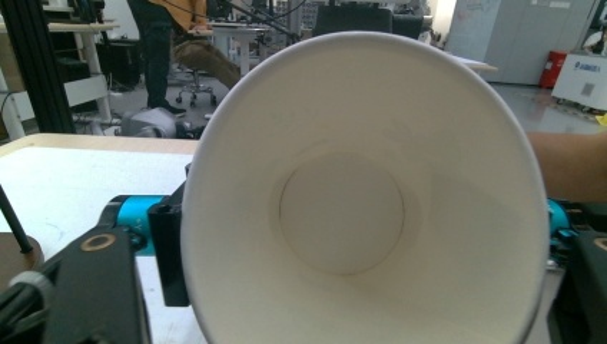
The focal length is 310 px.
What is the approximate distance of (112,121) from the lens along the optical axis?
2317 millimetres

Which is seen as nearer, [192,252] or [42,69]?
[192,252]

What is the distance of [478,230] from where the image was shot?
0.243 ft

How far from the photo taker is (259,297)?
76 mm

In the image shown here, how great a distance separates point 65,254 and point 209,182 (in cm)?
3.1

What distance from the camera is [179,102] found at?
3.04 m

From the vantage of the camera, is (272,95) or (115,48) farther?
(115,48)

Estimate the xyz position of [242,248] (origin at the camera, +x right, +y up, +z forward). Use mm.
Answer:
(-16, -19, 79)

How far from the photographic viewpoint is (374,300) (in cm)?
8.7

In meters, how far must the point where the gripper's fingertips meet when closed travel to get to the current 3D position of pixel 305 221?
0.02

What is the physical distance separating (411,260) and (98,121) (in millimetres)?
2680

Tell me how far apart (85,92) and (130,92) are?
104.6cm

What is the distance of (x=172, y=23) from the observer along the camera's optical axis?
96.11 inches

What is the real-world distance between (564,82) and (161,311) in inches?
195.88

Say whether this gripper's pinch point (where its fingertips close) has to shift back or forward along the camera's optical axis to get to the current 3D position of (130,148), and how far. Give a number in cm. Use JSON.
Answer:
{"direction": "forward", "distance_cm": 39.8}

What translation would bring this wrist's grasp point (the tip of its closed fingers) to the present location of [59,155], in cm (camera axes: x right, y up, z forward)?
(-37.1, 3.2, 34.3)

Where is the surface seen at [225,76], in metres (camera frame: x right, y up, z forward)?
(-0.759, 0.926, 3.010)

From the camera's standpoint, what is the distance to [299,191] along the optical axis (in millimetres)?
96

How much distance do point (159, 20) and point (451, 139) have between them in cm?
273.3

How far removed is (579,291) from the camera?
0.200 ft

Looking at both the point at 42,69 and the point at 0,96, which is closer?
the point at 42,69

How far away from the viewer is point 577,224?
0.248 feet

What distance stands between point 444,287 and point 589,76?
15.731ft

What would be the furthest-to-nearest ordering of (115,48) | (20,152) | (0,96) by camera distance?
1. (115,48)
2. (0,96)
3. (20,152)

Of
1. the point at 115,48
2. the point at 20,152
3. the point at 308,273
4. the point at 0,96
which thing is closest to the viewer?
the point at 308,273

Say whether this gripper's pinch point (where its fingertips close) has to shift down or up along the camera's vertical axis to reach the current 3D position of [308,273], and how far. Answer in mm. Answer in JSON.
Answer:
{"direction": "down", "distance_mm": 23}

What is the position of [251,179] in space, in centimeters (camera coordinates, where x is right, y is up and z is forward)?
(-1.4, -0.2, 8.1)
